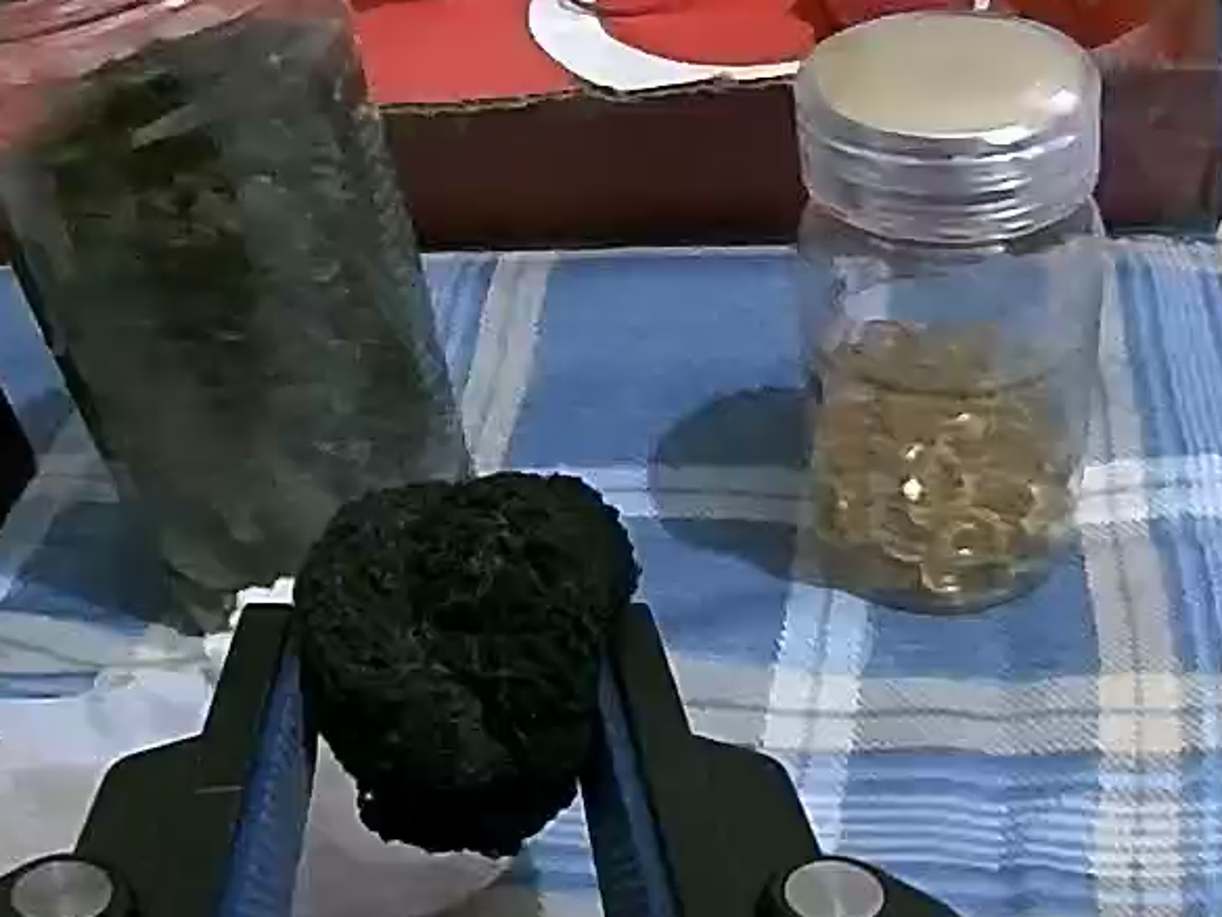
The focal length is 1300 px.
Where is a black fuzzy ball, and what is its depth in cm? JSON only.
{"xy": [450, 610], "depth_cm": 10.5}
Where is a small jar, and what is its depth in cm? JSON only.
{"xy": [951, 252], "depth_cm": 14.8}
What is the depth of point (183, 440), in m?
0.178
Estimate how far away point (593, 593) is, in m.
0.106
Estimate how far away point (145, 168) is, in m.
0.154
